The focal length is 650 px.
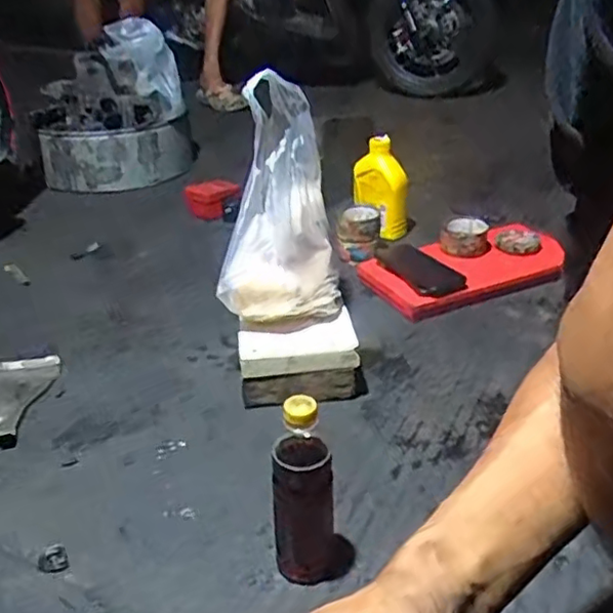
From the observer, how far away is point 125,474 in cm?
75.9

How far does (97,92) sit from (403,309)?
995mm

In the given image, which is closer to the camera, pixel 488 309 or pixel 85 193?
pixel 488 309

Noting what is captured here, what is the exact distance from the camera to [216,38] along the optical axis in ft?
6.774

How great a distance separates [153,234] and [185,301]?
1.066ft

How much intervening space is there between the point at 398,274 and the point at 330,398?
31.5cm

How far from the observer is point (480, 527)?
0.338 meters

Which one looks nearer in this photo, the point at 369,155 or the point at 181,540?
the point at 181,540

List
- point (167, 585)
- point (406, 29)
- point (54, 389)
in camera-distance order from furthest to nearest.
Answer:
1. point (406, 29)
2. point (54, 389)
3. point (167, 585)

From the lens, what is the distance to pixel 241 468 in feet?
2.498

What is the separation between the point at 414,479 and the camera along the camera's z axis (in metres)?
0.741

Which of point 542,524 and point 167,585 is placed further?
point 167,585

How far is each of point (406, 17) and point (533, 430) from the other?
2020 millimetres

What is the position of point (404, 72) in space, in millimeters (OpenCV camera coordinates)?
(324, -775, 2146)

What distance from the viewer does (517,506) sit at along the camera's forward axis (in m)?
0.347

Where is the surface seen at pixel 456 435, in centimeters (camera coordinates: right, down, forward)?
(18.6, 15.9, 80.1)

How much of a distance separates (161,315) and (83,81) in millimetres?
835

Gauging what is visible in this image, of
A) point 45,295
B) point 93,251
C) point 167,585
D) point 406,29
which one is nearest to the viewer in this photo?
point 167,585

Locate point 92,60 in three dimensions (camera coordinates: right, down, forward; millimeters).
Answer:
(-515, -592, 1563)

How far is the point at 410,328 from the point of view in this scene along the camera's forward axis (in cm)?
101.7

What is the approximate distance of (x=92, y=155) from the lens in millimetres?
1590

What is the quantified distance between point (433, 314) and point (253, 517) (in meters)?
0.471

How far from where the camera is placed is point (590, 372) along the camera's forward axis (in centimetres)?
23.0
